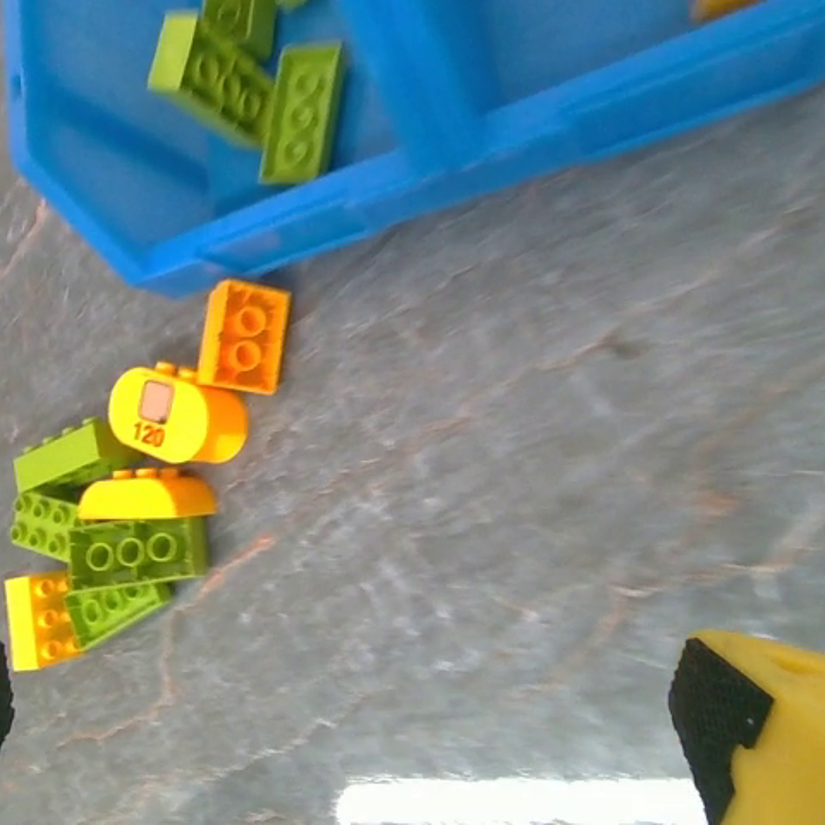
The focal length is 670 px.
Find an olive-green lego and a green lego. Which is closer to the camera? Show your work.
Olive-green lego: pixel (79, 456), depth ~ 34.0 cm
Green lego: pixel (198, 69), depth ~ 28.5 cm
Depths: 28.5 < 34.0
Closer: green lego
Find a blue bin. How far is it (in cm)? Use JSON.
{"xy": [473, 95], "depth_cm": 22.8}
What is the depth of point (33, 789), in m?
0.38
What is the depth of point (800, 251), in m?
0.23
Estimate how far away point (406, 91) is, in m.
0.21
